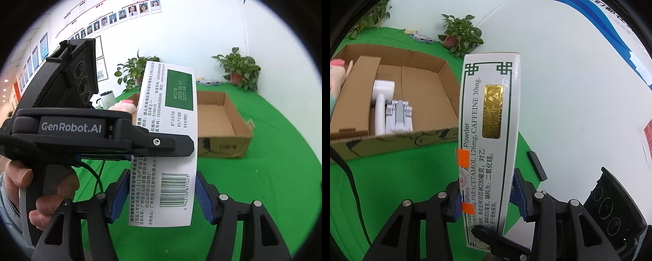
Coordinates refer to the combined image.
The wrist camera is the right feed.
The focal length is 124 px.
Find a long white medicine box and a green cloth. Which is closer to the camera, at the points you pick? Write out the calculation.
Long white medicine box: at (491, 120), depth ≈ 6.8 cm
Green cloth: at (400, 180), depth ≈ 15.9 cm
Depths: 6.8 < 15.9
Answer: long white medicine box
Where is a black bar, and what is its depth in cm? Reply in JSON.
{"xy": [537, 166], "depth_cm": 55.6}
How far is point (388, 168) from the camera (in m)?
0.152
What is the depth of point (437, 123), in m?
0.293
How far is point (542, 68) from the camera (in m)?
0.599
